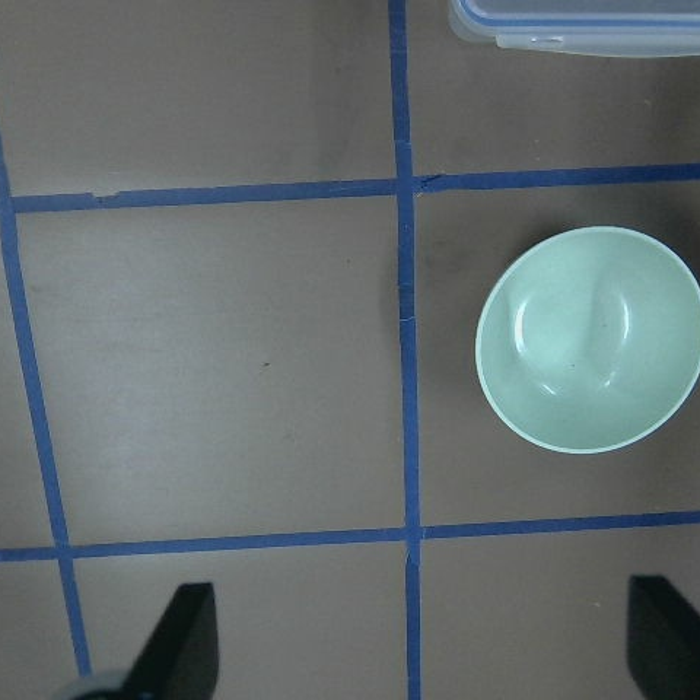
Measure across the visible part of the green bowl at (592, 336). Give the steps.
True size ~ 13.3 cm
Edge pixels: (591, 228), (591, 452)
Size in the image = 452 - 228 = 224 px
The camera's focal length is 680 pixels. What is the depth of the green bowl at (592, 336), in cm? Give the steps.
Distance from the camera = focal length * true size / size in the image = 680 * 13.3 / 224 = 40.4 cm
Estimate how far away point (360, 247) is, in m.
0.426
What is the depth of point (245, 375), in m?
0.445
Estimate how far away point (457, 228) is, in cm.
42.5
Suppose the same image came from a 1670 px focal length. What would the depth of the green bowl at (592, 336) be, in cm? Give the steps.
Distance from the camera = focal length * true size / size in the image = 1670 * 13.3 / 224 = 99.2 cm
